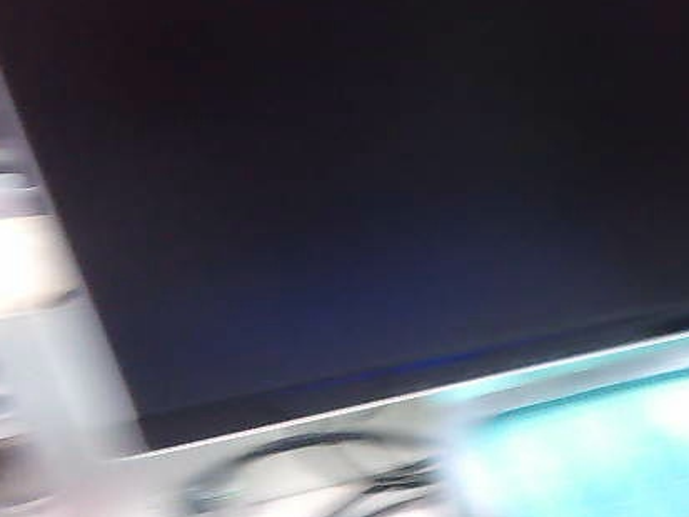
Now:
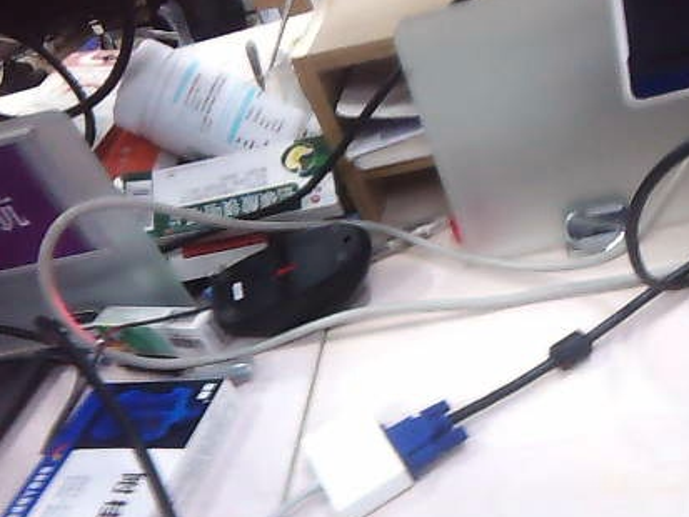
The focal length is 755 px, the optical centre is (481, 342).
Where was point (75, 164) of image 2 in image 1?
out of view
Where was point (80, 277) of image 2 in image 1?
out of view
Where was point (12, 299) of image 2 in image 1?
out of view
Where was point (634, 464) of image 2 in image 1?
out of view
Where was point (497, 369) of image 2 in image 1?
out of view
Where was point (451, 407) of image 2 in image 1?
out of view
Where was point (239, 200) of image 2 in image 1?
out of view
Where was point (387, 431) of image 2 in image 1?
out of view
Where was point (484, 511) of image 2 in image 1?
out of view
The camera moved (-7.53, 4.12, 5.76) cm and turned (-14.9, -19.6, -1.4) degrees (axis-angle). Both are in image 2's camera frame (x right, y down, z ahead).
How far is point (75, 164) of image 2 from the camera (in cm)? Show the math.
Same point in image 1: out of view, so can't triangulate
Depth ≈ 46.2 cm
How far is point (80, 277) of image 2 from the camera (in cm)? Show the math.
Same point in image 1: out of view, so can't triangulate
Depth ≈ 51.9 cm
